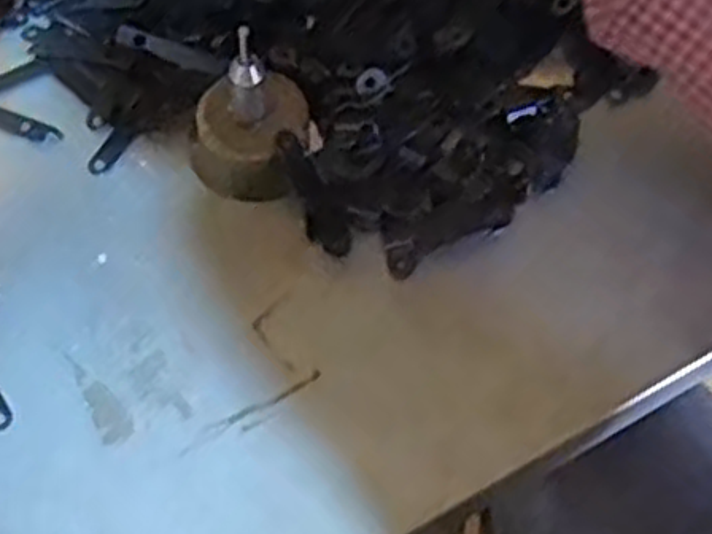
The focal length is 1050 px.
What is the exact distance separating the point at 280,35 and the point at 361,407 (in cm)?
14.8

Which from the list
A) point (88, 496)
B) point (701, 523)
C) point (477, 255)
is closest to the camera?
point (88, 496)

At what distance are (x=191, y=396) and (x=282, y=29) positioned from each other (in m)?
0.146

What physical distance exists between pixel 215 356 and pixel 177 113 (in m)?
0.099

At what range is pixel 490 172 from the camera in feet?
1.244

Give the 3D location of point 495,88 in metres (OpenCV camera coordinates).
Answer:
(0.052, -0.066, 0.393)

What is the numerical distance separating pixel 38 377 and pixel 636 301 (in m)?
0.201

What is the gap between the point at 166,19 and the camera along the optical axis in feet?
1.300

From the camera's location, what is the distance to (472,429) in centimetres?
33.7

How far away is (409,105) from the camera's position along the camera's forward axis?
0.385m

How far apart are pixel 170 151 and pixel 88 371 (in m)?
0.090

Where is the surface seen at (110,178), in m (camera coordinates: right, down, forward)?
(-0.090, -0.033, 0.381)

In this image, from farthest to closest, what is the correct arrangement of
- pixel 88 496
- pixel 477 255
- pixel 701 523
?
pixel 701 523
pixel 477 255
pixel 88 496

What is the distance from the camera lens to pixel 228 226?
1.227 ft

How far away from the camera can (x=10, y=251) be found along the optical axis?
365 mm

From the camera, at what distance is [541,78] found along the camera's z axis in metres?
0.400

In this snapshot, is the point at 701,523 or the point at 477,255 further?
the point at 701,523

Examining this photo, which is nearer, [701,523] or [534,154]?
[534,154]

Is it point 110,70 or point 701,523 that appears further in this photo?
point 701,523

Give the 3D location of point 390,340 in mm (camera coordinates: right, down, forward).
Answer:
(11, 25, 351)

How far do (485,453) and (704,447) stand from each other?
0.857 ft

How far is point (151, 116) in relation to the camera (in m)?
0.391

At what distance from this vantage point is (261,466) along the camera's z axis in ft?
1.087
